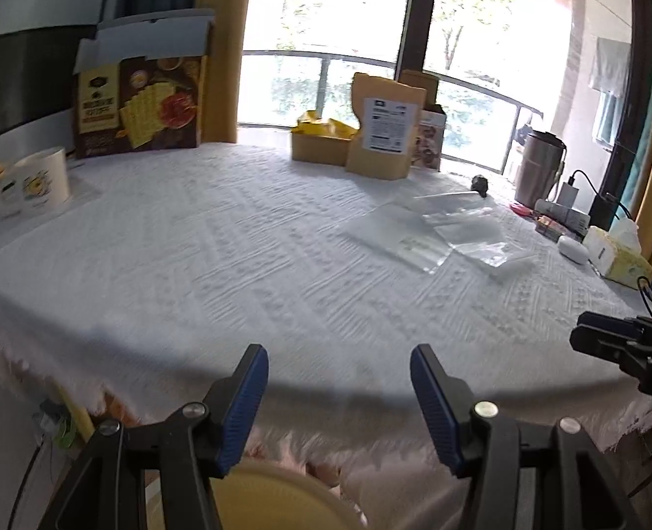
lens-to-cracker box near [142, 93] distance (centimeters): 49.0
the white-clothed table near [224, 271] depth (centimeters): 25.0
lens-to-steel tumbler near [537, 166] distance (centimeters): 48.9
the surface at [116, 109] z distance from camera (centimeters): 48.8
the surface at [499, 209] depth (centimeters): 48.7
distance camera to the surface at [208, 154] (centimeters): 56.2
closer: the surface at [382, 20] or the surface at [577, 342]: surface at [577, 342]
